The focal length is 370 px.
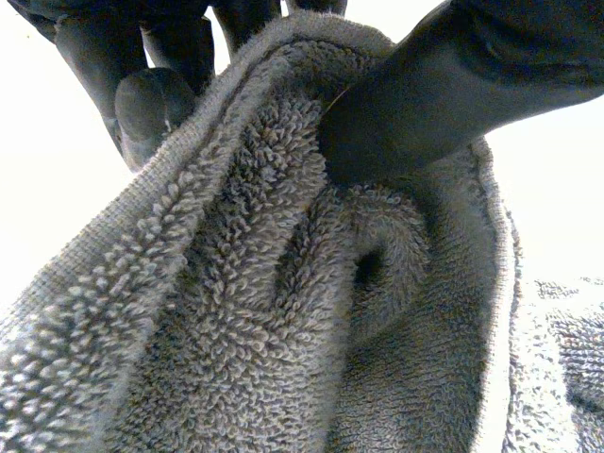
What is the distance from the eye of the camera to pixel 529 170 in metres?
0.562

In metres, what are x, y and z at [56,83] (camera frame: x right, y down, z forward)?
(-0.365, -0.216, 0.543)

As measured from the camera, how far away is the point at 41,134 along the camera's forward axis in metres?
0.549

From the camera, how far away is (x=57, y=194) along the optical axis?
573 mm

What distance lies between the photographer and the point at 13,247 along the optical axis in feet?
1.862

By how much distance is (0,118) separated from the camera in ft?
1.732

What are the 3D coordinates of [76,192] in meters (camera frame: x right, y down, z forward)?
(-0.358, -0.060, 0.583)

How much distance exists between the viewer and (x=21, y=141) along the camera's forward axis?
21.35 inches

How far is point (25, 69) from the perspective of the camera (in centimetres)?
52.6

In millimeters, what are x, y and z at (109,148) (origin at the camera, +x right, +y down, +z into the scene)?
(-309, -129, 586)

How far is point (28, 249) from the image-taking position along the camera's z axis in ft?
1.887

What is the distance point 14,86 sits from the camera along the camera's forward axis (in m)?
0.526
